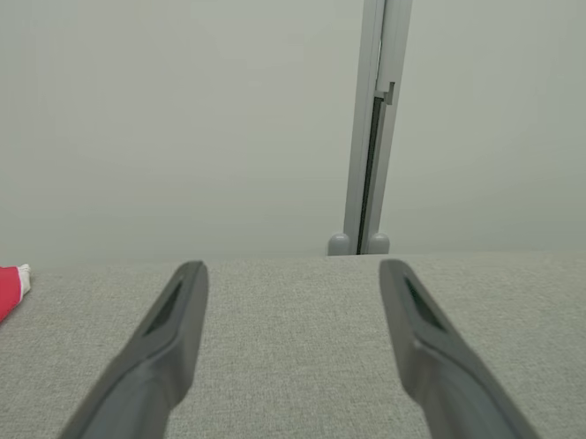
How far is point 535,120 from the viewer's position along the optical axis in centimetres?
72.3

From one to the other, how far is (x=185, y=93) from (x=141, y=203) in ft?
0.63

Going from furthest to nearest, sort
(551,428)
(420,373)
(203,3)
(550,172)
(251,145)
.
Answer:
1. (550,172)
2. (251,145)
3. (203,3)
4. (551,428)
5. (420,373)

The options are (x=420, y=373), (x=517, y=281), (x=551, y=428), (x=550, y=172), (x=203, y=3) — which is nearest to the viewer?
(x=420, y=373)

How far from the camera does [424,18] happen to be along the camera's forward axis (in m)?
0.65

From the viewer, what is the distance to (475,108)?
2.318ft

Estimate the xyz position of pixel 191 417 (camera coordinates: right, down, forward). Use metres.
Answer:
(-0.057, 0.113, 0.241)

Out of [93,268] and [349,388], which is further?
[93,268]

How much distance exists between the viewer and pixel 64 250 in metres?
0.72

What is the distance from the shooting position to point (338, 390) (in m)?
0.26

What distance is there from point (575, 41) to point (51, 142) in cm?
82.6

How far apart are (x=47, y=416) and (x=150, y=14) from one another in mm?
539

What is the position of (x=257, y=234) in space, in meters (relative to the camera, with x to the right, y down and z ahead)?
(-0.061, 0.028, 0.755)

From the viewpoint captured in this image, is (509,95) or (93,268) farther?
(509,95)

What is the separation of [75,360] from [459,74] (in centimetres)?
65.5

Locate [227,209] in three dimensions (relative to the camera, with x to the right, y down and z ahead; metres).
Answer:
(-0.109, -0.016, 0.730)

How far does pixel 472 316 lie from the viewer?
13.27 inches

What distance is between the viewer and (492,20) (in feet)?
2.15

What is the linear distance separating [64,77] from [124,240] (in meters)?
0.26

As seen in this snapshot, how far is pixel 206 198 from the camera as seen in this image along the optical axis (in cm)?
71.8

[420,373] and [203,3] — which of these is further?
[203,3]

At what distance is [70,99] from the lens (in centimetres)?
63.3

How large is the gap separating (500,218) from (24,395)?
77.4 cm
